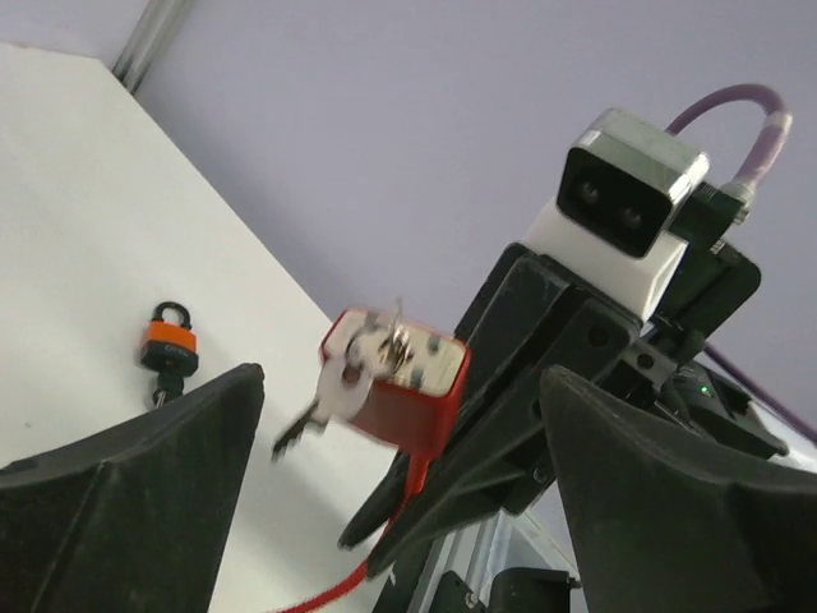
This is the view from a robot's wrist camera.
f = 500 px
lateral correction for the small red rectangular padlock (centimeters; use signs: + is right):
0.4
